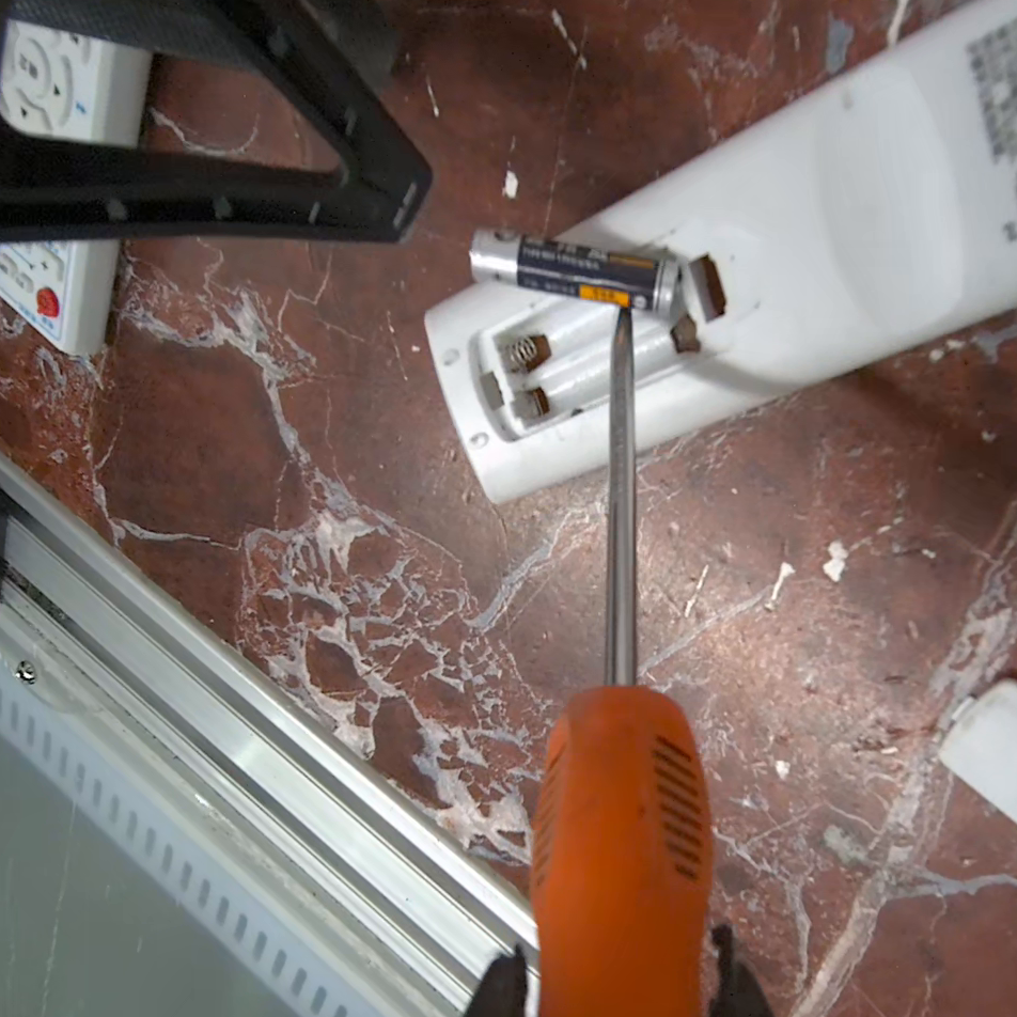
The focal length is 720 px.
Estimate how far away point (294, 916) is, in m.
0.29
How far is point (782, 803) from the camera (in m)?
0.20
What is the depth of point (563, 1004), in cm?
7.3
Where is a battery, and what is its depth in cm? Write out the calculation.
Pixel: (511, 260)
Edges: (470, 256), (680, 290)
Apparent size = sqrt((680 - 470)^2 + (290 - 256)^2) = 213 px
Actual size: about 4.4 cm
Depth = focal length * actual size / apparent size = 720 * 4.4 / 213 = 14.9 cm
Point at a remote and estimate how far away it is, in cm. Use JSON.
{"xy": [76, 81], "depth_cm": 19.8}
